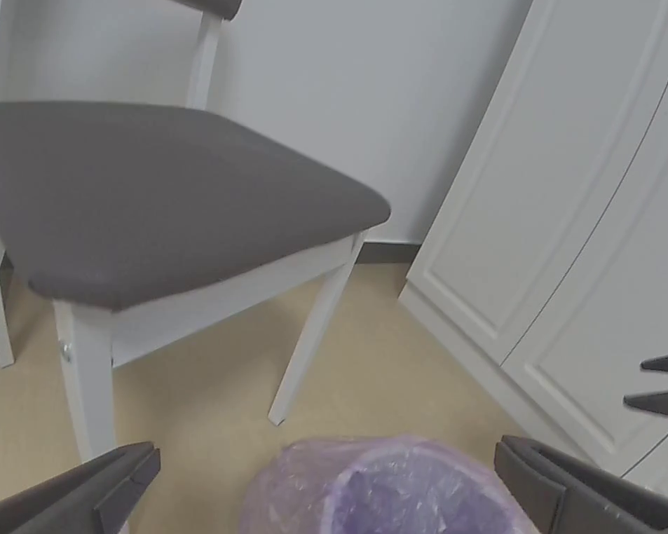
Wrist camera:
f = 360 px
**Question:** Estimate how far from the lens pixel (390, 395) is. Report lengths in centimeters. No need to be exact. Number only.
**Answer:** 79

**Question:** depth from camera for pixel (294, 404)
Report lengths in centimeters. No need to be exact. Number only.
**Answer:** 67

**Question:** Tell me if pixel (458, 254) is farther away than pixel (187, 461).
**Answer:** Yes.

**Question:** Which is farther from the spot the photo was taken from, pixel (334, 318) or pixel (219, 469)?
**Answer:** pixel (334, 318)

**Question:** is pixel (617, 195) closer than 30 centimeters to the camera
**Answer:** No.

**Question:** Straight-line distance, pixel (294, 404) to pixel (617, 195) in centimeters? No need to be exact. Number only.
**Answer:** 79

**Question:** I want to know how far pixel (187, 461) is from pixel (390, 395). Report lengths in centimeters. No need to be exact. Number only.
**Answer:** 46

